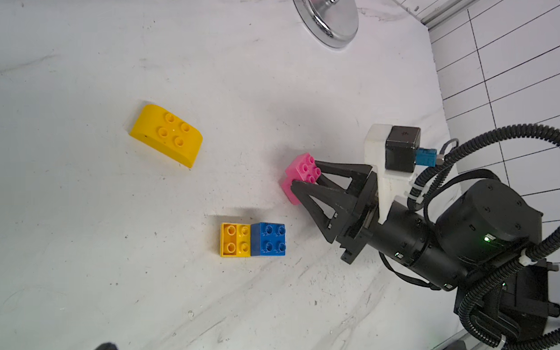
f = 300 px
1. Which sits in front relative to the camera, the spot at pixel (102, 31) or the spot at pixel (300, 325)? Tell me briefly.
The nearer one is the spot at pixel (102, 31).
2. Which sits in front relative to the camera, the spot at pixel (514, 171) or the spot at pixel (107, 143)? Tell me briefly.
The nearer one is the spot at pixel (107, 143).
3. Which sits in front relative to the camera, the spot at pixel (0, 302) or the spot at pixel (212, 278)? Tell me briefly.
The nearer one is the spot at pixel (0, 302).
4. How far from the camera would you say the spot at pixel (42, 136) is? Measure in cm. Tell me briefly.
I'd estimate 24.4 cm.
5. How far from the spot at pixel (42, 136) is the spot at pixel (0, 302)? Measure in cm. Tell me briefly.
I'd say 11.6 cm.
